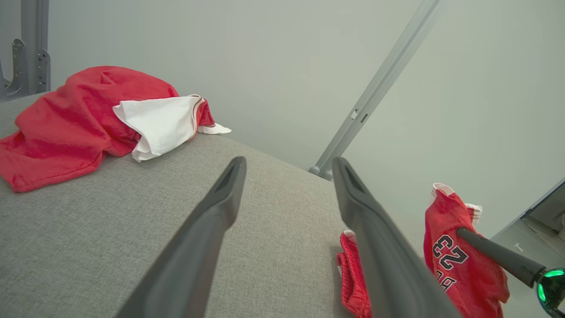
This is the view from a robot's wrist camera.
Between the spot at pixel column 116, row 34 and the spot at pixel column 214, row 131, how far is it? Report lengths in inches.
approx 19.4 inches

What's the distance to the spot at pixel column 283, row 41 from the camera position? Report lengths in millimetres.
Approximately 637 millimetres.

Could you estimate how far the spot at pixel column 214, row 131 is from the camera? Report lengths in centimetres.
Depth: 45.8 centimetres.

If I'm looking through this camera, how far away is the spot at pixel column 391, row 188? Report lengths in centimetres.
90.6 centimetres or so.

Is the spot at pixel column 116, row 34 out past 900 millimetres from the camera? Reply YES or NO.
NO

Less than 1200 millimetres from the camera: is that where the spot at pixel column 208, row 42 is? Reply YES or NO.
YES

